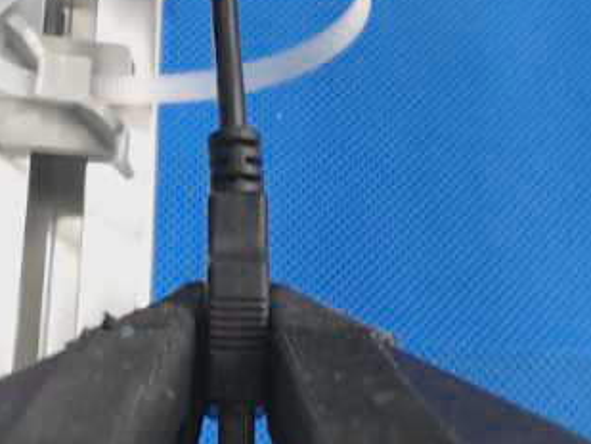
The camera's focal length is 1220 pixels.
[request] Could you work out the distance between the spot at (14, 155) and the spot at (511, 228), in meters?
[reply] 0.091 m.
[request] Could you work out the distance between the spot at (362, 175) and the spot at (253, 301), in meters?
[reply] 0.075 m.
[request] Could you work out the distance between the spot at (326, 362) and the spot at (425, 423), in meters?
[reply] 0.024 m.
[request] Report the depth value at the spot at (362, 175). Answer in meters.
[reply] 0.218 m.
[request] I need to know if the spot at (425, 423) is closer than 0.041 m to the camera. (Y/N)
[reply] N.
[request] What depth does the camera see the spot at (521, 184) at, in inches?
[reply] 8.8 in.
